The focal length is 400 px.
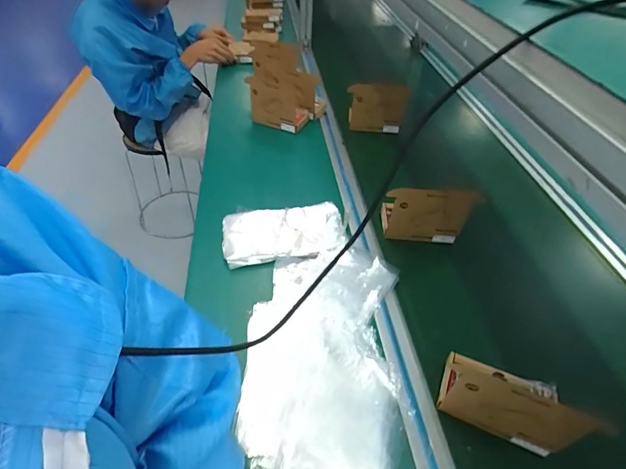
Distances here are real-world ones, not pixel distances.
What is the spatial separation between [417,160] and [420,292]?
1.754ft

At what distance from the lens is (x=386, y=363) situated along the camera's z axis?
1.847ft

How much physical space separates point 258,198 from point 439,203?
338mm

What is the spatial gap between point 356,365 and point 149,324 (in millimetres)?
352

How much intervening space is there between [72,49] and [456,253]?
142.3 centimetres

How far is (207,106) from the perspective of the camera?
1596mm

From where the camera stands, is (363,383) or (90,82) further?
(90,82)

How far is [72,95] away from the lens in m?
1.463

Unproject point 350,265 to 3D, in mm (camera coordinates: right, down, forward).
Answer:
(63, 54, 692)

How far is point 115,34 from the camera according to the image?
1.176m

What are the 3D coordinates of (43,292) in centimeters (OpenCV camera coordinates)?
(-11.7, 2.5, 16.4)

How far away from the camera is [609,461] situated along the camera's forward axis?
27.32 inches

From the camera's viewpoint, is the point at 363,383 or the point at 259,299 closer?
the point at 363,383

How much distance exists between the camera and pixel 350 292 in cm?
65.2

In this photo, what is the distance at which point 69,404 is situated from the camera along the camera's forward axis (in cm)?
16.1

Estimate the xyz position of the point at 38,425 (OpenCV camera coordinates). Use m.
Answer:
(-0.112, 0.078, 0.154)

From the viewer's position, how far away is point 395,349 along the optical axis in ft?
1.907

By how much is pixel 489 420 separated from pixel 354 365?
0.173 meters

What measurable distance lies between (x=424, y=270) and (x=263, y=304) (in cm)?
32.0

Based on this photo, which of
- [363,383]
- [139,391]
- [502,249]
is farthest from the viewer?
[502,249]

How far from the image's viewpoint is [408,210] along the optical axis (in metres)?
0.713

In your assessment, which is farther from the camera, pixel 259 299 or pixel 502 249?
pixel 502 249

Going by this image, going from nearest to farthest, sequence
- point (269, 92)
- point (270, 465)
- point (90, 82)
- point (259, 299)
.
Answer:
point (270, 465)
point (259, 299)
point (269, 92)
point (90, 82)
